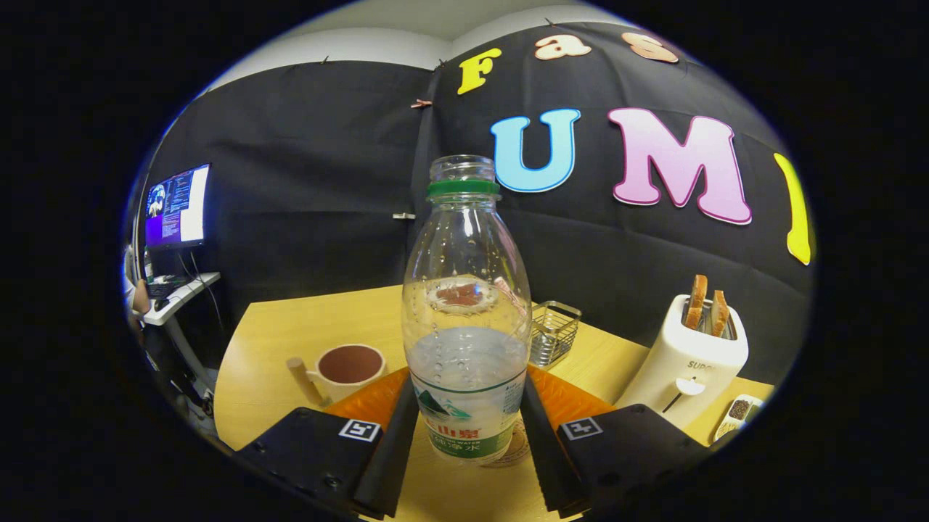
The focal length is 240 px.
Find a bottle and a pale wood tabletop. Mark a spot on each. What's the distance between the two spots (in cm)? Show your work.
Bottle: at (466, 312), depth ≈ 9.2 cm
Pale wood tabletop: at (290, 326), depth ≈ 39.2 cm
Difference in the image plane ≈ 40.6 cm
Depth difference = 39.2 − 9.2 = 30.0 cm
Distance = √(difference in the image plane² + depth difference²) = √(40.6² + 30.0²) = 50.5 cm
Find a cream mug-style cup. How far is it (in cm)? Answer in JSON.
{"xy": [350, 368], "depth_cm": 23.2}
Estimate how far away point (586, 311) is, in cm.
54.0
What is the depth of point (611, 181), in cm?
43.7
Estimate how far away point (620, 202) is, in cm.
43.1
